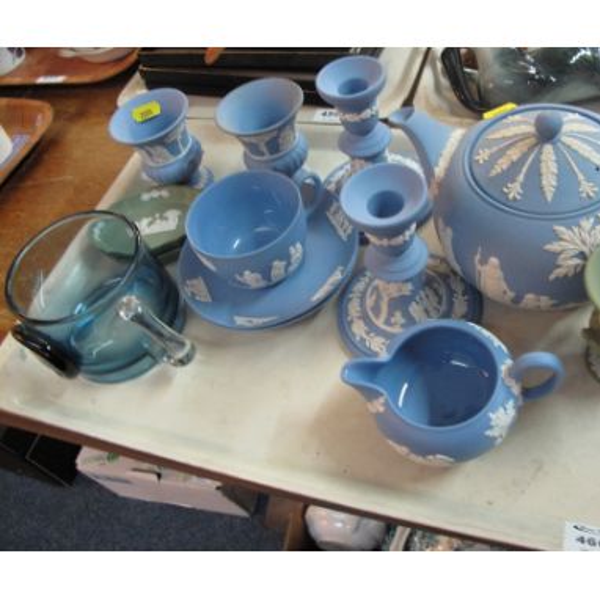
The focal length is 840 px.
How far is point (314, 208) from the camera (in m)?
0.647
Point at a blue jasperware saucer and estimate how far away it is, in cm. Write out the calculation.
Position in the image: (283, 294)
Edges: (195, 311), (357, 247)
Apparent size = √((357 - 195)² + (311 - 247)²) = 174 px
True size ≈ 12.6 cm
Depth = focal length × true size / apparent size = 840 × 12.6 / 174 = 60.8 cm
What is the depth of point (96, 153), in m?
0.829
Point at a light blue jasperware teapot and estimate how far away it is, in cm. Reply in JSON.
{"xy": [544, 195], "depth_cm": 50.6}
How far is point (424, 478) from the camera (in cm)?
53.8
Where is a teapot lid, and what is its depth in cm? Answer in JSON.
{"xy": [547, 159], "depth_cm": 50.7}
